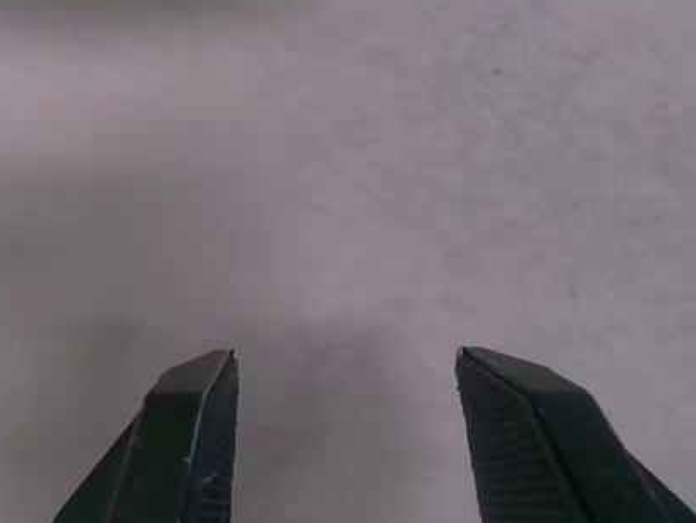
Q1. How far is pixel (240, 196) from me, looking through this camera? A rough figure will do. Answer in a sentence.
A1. It's about 6 inches away.

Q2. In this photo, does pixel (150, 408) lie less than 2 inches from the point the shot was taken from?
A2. nope

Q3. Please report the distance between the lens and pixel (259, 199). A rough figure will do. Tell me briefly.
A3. 6 inches or so.

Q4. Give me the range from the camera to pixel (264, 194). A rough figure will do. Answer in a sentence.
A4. That's 6 inches.

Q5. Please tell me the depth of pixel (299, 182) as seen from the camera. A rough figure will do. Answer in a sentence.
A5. I'd say 6 inches.

